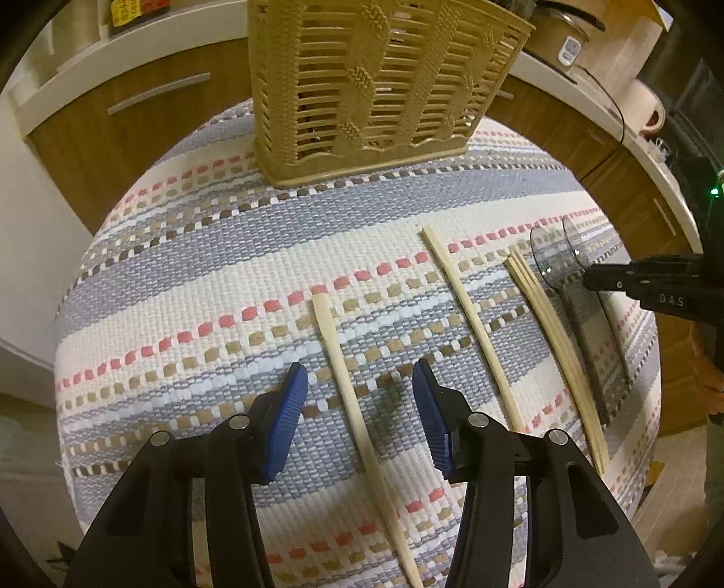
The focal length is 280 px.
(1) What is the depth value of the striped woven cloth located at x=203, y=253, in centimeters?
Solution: Close to 14.0 cm.
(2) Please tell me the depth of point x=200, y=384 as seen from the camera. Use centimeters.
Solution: Around 11.4 cm.
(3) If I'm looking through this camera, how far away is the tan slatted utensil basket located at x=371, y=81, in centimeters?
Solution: Close to 11.5 cm.
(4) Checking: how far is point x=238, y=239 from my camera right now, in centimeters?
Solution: Maybe 14.7 cm.
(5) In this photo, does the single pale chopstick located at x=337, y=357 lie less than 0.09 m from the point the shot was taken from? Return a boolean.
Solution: False
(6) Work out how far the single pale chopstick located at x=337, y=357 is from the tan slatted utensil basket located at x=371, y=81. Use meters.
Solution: 0.145 m or so.
